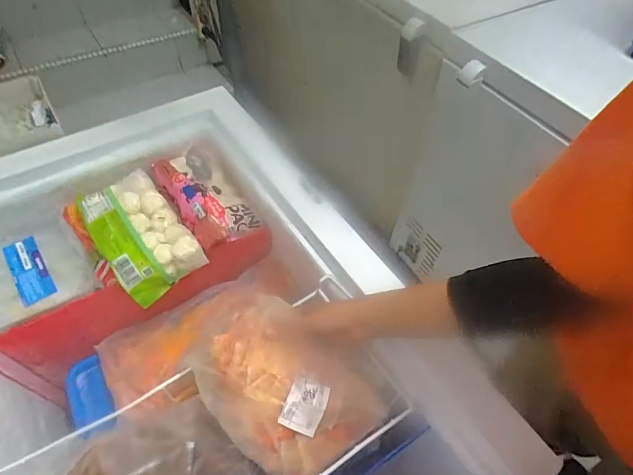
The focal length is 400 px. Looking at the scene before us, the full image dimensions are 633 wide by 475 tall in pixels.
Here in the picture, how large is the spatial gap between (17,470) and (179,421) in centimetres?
17.2

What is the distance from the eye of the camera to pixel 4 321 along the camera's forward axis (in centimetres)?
61.6

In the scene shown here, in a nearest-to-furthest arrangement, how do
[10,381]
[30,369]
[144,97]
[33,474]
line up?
[33,474] → [10,381] → [30,369] → [144,97]

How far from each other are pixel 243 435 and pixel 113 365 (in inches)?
13.52

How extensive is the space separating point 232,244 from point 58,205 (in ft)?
1.062

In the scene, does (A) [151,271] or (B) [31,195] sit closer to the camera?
(A) [151,271]

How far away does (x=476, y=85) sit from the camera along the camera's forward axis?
35.26 inches

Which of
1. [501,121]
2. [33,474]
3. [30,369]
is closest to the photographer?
[33,474]

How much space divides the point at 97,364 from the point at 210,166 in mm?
407

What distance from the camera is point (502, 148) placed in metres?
1.070

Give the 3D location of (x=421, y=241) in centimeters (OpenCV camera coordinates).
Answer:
(36.1, 1.4, 137.6)

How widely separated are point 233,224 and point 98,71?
1167 mm

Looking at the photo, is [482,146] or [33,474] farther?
[482,146]

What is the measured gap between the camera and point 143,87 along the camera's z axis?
1547 mm

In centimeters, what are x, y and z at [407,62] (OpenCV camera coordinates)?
(24.4, -46.7, 106.4)

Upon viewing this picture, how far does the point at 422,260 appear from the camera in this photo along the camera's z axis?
1.326 metres

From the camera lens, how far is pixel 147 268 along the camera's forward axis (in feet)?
2.032

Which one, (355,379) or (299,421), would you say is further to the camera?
(355,379)

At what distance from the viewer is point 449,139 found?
1107 mm

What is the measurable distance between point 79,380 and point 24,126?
482 millimetres

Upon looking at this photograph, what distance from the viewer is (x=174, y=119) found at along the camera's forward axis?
29.99 inches

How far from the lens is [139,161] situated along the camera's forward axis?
749mm

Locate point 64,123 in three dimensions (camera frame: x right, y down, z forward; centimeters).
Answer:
(-98.1, -44.5, 155.4)
